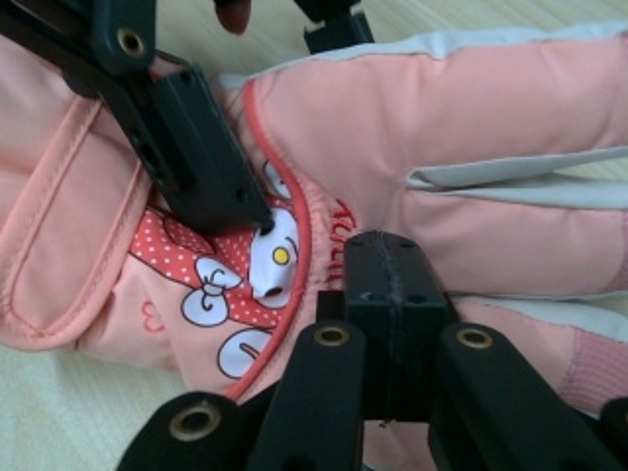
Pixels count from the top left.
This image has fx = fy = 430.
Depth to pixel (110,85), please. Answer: Maybe 9.2 centimetres.
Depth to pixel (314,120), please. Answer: Maybe 11.0 centimetres.
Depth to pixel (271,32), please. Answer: Maybe 22.8 centimetres.
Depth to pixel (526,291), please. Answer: Maybe 9.0 centimetres.
